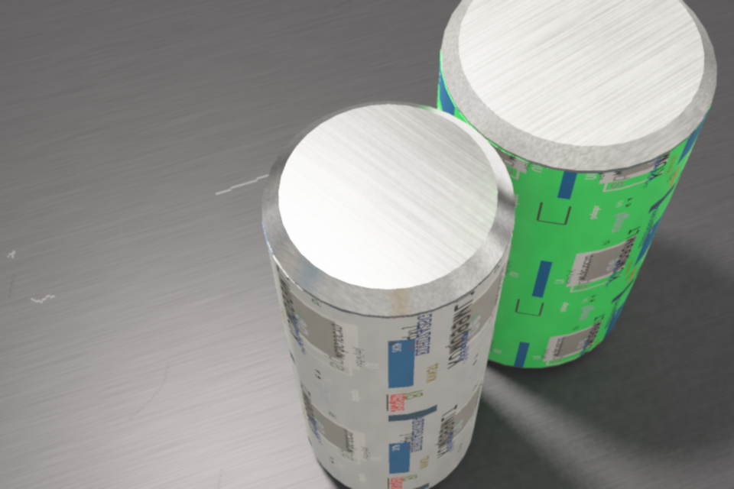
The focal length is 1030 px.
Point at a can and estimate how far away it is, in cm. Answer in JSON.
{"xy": [388, 285], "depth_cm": 20.2}
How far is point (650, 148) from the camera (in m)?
0.234
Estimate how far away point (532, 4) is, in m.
0.253
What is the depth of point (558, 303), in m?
0.292
